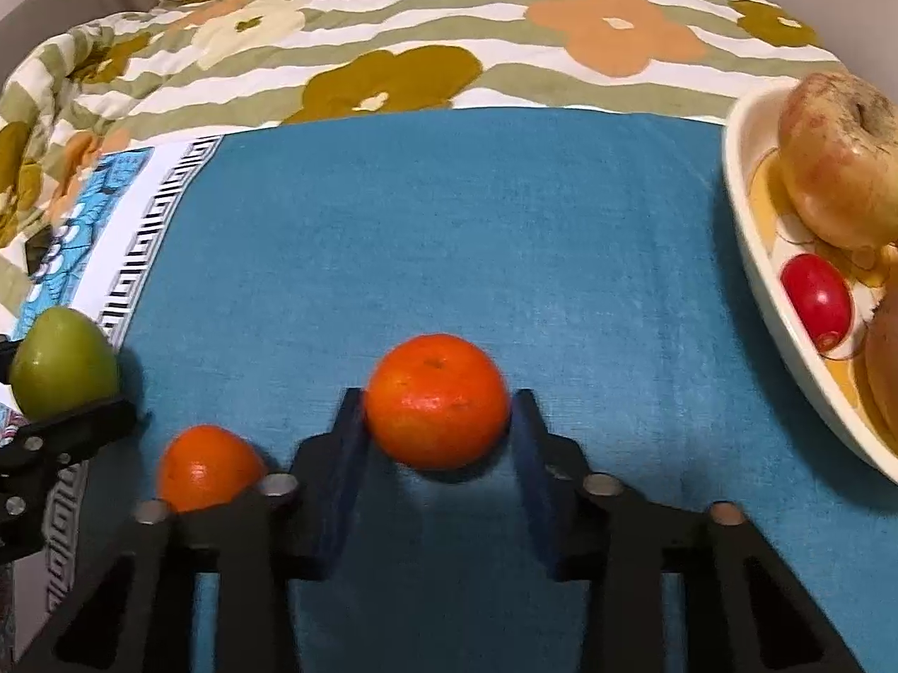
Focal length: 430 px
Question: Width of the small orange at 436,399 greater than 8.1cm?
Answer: No.

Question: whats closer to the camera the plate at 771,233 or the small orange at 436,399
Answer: The small orange is nearer.

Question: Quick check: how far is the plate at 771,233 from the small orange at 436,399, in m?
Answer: About 0.15m apart.

